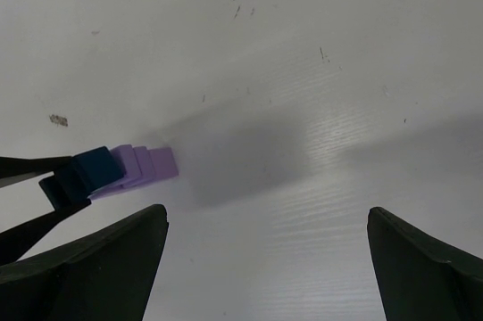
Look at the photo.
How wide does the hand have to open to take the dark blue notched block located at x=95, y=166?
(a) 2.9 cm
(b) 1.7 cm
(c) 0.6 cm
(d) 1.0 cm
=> a
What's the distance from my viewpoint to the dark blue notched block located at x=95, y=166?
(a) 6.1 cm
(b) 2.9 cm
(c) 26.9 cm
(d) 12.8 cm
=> c
